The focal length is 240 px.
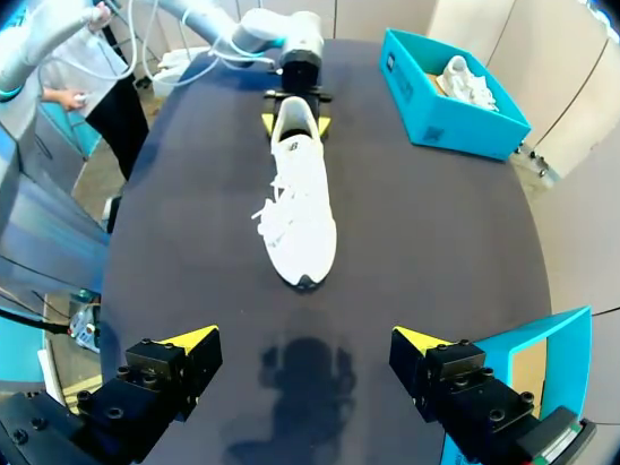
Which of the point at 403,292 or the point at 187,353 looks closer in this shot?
the point at 187,353

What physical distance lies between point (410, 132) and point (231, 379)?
0.574m

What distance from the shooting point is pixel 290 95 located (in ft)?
1.367

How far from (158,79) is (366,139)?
2126mm

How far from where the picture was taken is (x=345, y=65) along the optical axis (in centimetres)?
58.6

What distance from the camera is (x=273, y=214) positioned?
316 mm

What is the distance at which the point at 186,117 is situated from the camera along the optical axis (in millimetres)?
502

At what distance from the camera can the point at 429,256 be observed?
1.197 feet

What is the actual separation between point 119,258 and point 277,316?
1.116 feet

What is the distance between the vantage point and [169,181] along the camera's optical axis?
0.423 m

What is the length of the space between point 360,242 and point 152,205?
40.4cm

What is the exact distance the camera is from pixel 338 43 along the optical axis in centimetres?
65.8

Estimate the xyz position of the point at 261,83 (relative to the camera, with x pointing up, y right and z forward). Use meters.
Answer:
(0.405, -0.127, 0.545)

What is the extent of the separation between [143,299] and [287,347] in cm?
26.8

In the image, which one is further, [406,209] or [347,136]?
[347,136]

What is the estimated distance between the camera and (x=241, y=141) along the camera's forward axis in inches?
17.99

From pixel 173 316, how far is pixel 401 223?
41.0cm

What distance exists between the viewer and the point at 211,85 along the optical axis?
55.6 centimetres

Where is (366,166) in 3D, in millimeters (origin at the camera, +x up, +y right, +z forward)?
(124, 106, 431)

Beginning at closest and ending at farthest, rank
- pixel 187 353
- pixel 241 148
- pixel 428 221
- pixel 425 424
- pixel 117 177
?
pixel 187 353
pixel 425 424
pixel 428 221
pixel 241 148
pixel 117 177

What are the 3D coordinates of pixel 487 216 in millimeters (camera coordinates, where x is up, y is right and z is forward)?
(38, 367, 396)

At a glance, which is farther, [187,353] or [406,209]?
[406,209]

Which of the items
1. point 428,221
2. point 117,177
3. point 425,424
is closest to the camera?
point 425,424
